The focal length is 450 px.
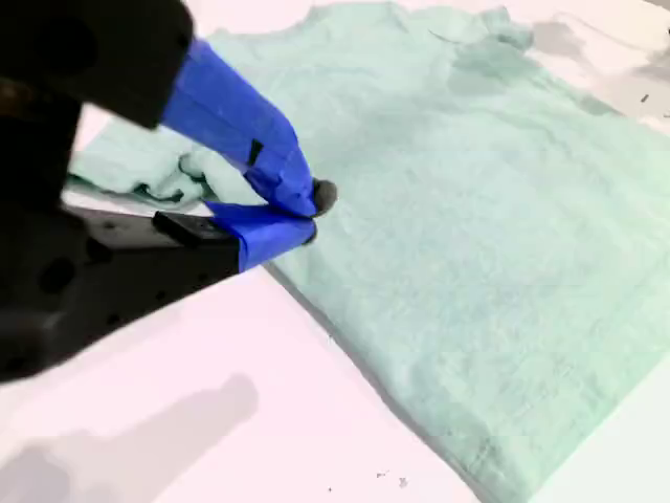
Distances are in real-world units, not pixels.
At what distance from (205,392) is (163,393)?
1.5 centimetres

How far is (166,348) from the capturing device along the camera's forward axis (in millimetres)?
180

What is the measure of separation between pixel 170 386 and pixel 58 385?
0.04m

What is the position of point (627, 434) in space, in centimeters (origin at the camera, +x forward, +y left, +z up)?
(16.2, -9.4, -7.4)

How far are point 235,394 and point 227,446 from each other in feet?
0.06

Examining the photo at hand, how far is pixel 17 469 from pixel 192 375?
0.192ft

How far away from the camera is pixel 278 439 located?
157 mm

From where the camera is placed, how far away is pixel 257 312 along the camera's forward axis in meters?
0.19

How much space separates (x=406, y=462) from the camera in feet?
0.50

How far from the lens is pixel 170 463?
15.2cm

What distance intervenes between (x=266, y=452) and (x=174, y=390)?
0.141ft

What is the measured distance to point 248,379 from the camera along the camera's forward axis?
171 millimetres

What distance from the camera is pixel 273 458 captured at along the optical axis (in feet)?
0.50

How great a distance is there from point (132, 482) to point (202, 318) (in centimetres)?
6.5

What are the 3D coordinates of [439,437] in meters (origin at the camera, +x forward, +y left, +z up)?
(0.158, -0.028, -0.074)

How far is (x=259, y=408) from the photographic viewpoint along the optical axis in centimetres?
16.5

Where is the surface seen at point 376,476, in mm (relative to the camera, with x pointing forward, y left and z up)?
(150, -6, -84)

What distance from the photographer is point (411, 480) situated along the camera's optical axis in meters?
0.15
